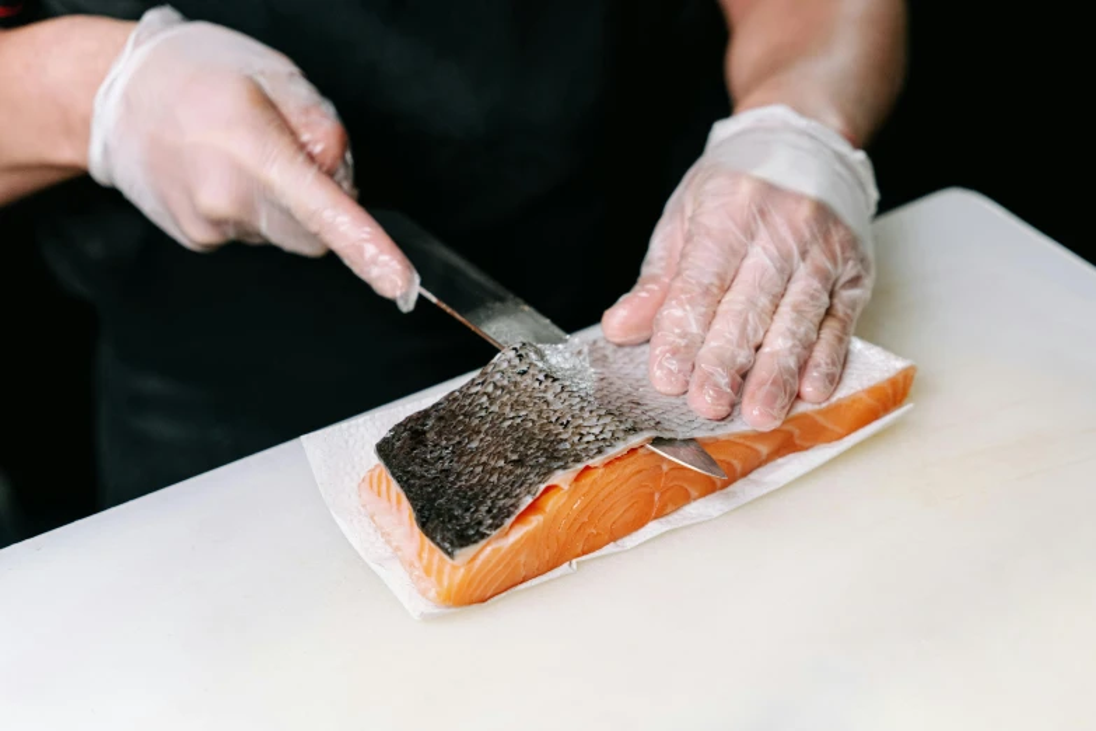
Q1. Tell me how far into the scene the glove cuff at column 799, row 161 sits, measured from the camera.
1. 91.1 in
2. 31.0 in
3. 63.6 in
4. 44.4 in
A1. 2

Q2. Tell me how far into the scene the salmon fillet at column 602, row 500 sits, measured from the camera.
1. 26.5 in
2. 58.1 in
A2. 1

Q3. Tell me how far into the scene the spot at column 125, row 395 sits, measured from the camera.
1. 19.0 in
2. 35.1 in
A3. 2

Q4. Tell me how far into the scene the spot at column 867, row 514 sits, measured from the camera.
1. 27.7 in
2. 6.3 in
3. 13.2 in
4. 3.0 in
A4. 1

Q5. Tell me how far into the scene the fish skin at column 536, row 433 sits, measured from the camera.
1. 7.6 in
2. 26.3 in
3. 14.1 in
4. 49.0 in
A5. 2

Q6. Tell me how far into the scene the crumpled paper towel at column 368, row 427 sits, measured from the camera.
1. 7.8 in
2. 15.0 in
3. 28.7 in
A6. 3

